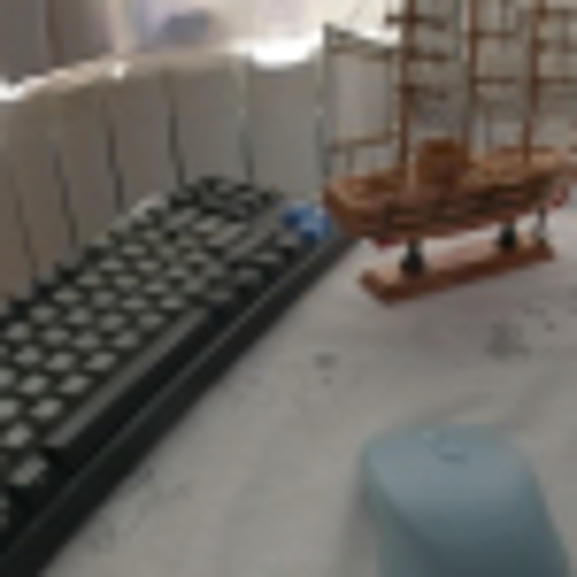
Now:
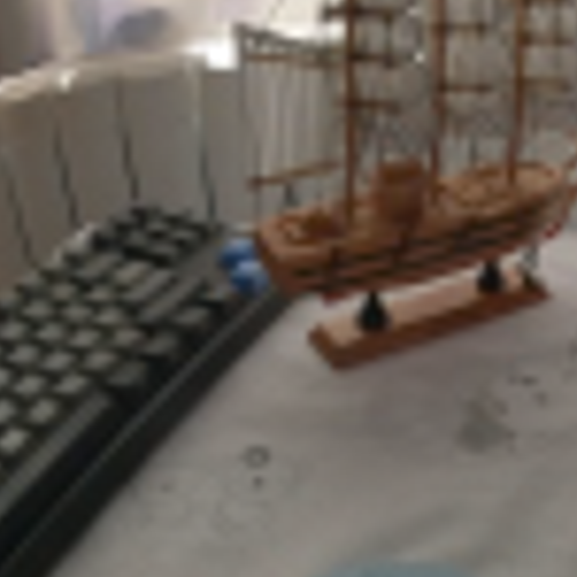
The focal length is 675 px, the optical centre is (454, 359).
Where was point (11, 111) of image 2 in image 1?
[64, 98]
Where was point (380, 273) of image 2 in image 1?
[423, 224]
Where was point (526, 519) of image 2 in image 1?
[541, 404]
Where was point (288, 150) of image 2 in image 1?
[356, 123]
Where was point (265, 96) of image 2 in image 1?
[341, 81]
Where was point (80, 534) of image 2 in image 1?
[182, 415]
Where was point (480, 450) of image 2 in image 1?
[503, 358]
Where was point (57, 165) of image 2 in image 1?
[107, 149]
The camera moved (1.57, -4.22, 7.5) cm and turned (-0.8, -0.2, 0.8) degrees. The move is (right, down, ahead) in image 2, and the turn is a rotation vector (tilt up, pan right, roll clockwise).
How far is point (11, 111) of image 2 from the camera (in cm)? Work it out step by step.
In image 1: (64, 98)
Lens distortion: too large to triangulate
Depth ~ 54.4 cm
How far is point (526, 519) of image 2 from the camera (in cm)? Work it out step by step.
In image 1: (541, 404)
Lens distortion: small
Corrected for the turn = (541, 404) rotated by (0.8, 0.2, -0.8) degrees = (544, 393)
Disparity in y = 393 - 519 = -126 px
Pixels from centre = 393 - 359 = 34 px
Depth = (focal length * move down - pixels from centre * move ahead) / disparity = (675 * (-4.22) - 34 * 7.5) / (-126) = (-2848.5 - 255) / (-126) = -3103.5 / (-126) = 24.6 cm
